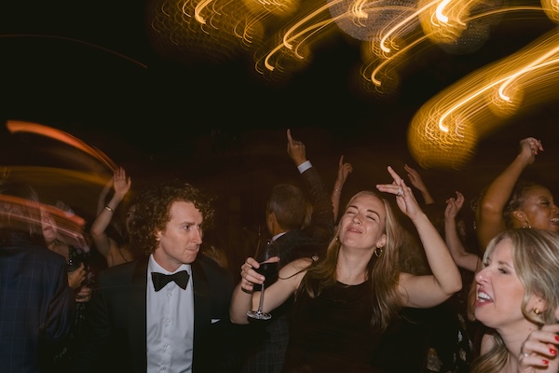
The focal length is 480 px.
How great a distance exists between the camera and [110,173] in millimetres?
10211

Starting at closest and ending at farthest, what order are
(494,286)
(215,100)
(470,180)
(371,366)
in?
(494,286) → (371,366) → (470,180) → (215,100)

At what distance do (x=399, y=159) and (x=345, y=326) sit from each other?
217 inches

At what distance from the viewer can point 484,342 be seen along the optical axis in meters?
2.26

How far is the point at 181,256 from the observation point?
261cm

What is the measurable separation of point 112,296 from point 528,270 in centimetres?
199

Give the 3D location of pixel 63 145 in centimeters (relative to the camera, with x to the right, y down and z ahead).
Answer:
(-496, -95, 1092)

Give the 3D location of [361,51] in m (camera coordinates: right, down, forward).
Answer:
(1.22, -1.99, 7.02)

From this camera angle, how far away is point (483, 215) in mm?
3254

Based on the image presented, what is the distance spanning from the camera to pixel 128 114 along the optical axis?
10.4 m

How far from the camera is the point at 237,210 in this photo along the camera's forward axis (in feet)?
30.7

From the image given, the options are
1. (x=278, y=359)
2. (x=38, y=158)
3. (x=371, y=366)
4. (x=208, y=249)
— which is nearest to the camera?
(x=371, y=366)

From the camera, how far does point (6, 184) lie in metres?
2.69

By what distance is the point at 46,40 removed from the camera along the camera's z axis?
296 inches

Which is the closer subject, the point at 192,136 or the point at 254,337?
the point at 254,337

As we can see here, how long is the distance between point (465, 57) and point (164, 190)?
5023 millimetres

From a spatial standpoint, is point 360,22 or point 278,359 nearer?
point 278,359

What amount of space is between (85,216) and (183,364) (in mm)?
7486

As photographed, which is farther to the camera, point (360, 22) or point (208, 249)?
point (360, 22)

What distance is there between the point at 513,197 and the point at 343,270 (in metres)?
1.50

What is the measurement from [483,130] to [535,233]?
5.48m

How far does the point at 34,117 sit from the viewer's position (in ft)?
36.6

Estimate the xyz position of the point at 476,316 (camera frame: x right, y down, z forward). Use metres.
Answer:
(0.81, 0.54, 1.96)
